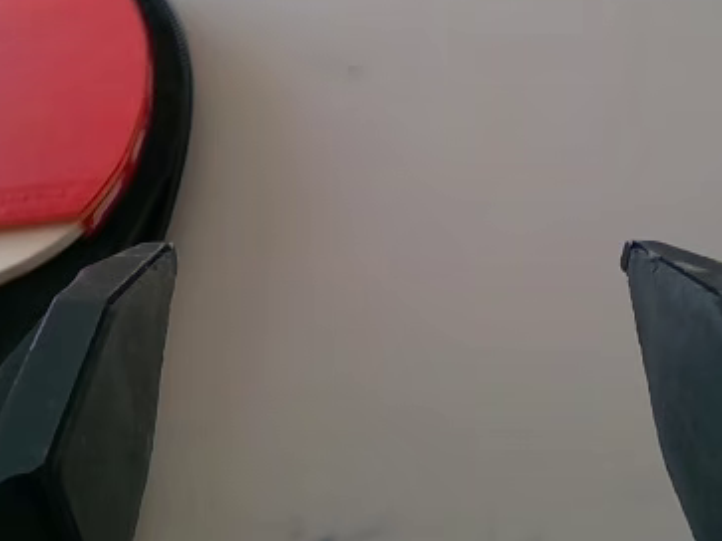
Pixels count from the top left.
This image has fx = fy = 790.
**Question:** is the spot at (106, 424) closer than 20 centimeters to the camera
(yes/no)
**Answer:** yes

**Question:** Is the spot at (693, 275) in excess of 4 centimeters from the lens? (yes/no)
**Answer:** yes

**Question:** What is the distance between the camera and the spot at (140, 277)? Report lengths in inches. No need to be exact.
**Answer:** 4 inches

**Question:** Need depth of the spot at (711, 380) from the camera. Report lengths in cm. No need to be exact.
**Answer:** 10 centimeters

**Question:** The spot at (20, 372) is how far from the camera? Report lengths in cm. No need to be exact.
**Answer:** 9 centimeters

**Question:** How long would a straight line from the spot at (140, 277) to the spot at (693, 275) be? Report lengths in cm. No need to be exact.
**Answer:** 7 centimeters

